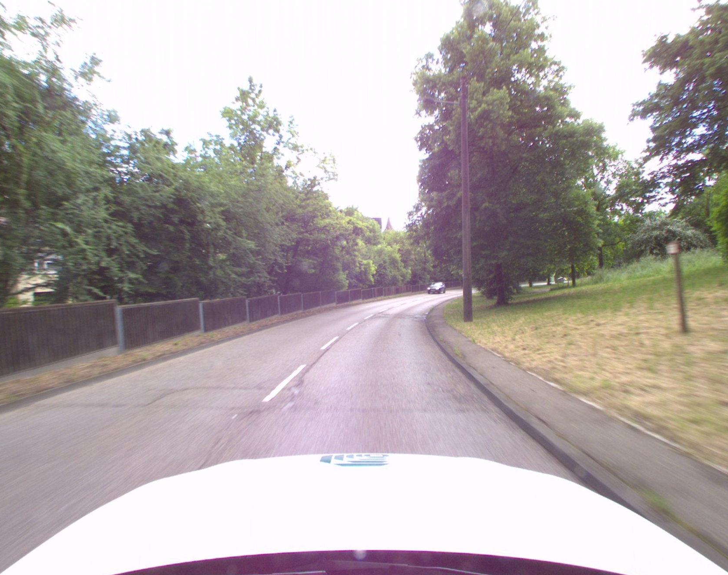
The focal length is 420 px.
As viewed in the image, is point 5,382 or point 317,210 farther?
point 317,210

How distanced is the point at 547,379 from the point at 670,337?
297cm

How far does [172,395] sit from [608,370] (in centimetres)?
673

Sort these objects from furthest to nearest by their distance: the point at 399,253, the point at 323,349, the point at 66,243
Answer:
the point at 399,253
the point at 66,243
the point at 323,349

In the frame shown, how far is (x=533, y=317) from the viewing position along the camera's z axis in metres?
13.7

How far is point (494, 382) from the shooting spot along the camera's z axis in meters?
6.82

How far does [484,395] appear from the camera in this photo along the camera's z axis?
6.36 metres

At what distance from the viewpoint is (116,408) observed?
18.4 ft

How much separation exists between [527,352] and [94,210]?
15.2m

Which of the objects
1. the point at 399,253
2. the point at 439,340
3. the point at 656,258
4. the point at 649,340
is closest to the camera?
the point at 649,340

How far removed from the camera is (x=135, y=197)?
15.7 m

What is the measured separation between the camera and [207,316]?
13.3 metres

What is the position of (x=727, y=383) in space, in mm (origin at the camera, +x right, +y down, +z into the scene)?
(4333, 1140, 5220)

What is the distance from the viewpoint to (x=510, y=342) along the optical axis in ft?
34.9

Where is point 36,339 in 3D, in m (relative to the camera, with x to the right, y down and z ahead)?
(-5.35, 0.83, 6.68)

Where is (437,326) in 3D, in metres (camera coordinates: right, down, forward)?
(3.00, 1.59, 17.65)

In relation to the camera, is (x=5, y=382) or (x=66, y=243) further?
(x=66, y=243)

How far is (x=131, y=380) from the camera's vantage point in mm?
7562

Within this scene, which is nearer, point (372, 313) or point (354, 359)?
point (354, 359)

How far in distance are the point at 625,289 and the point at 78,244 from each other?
865 inches

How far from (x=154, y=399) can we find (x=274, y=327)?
1194cm

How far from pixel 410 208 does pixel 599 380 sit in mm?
17576

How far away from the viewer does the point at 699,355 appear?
6.55 metres
